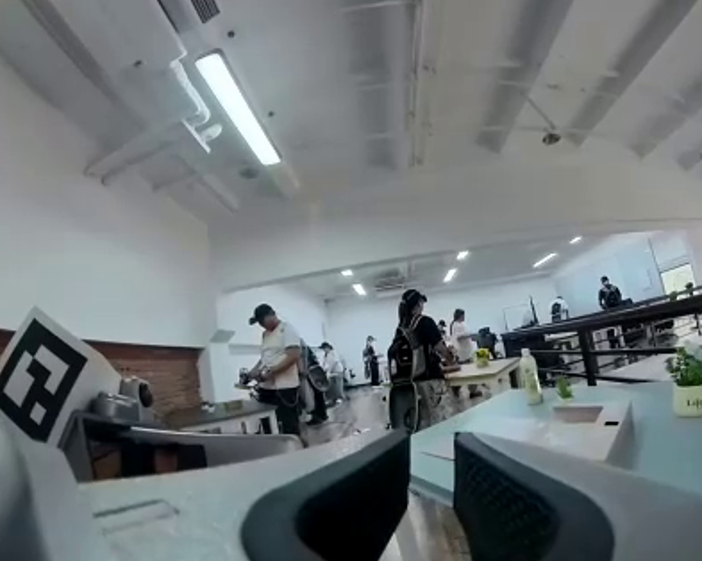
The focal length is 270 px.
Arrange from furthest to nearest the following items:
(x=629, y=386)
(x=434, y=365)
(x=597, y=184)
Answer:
(x=597, y=184), (x=434, y=365), (x=629, y=386)

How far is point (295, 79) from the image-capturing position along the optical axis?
7.593ft

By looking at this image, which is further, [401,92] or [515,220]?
[515,220]

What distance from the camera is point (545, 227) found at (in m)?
2.951

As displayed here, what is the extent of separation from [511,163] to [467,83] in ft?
4.897

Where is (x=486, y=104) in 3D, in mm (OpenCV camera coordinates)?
(1475, -2166, 2664)

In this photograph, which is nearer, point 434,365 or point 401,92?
point 434,365

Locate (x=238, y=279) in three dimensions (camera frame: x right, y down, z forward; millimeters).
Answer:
(-1494, -23, 3671)

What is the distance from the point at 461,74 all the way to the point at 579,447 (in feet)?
10.640

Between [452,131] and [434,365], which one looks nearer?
[434,365]

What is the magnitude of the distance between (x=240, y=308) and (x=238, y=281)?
2.237 ft

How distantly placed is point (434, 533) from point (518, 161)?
4.376 m

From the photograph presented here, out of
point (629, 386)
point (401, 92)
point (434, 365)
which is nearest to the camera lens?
point (629, 386)

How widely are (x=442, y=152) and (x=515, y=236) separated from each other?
155.4cm

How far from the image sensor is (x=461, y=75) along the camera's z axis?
91.47 inches

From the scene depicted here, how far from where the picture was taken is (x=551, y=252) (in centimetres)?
434.1

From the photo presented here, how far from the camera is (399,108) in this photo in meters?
2.709

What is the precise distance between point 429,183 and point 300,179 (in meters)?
1.747

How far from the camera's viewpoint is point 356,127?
9.786 ft

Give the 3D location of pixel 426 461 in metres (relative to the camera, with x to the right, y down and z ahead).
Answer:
(0.178, 0.493, 0.621)

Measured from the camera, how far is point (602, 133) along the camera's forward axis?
9.003 ft

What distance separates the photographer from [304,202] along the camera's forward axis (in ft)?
12.401

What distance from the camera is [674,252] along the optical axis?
9.262 feet
